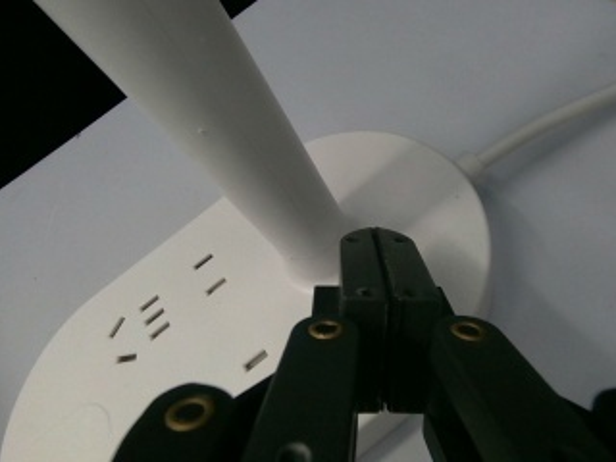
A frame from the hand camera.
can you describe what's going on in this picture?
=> a black gripper with brass-colored fittings is in front of a white object with a flat rounded base and a thick post rising from it. a white cable runs from the base off to the right, and it all sits on a pale grayish surface with a black area in the upper left.
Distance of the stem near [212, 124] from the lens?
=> approx. 7.7 cm
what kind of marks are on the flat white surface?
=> there are several short, narrow dark slots scattered across it, set at slightly different angles.
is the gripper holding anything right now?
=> no, its black fingers look closed together with nothing visible between them.
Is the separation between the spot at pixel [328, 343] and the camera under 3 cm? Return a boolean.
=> false
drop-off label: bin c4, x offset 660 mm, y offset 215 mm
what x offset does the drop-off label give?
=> 660 mm
